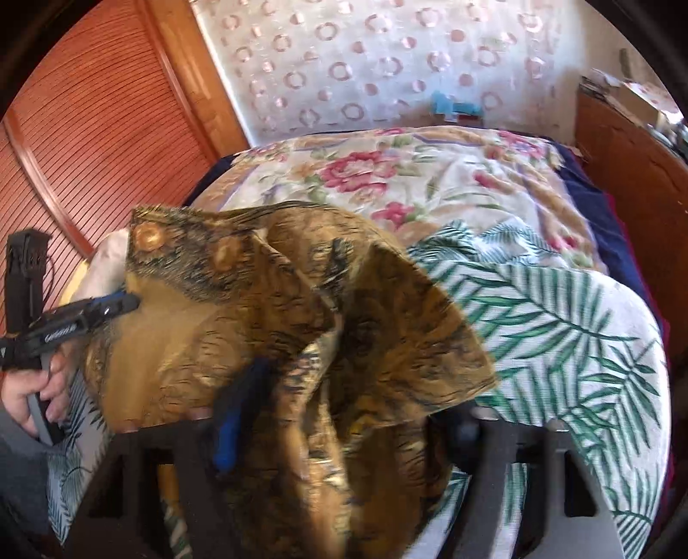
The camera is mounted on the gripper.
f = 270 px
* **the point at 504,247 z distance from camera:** 44.7 cm.
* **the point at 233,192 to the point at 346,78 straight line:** 115.7 cm.
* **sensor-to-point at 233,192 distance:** 81.3 cm.
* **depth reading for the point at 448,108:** 118.2 cm.
